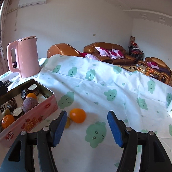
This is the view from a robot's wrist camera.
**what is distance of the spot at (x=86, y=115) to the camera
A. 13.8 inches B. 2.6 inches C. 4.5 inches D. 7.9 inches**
D. 7.9 inches

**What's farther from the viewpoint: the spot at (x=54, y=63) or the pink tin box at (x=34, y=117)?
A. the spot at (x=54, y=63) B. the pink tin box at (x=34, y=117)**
A. the spot at (x=54, y=63)

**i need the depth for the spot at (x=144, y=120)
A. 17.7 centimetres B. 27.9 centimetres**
A. 17.7 centimetres

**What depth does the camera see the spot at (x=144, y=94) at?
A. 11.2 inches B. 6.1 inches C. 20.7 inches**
A. 11.2 inches

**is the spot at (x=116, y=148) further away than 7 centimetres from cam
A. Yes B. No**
A. Yes

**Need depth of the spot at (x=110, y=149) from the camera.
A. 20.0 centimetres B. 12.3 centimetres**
B. 12.3 centimetres

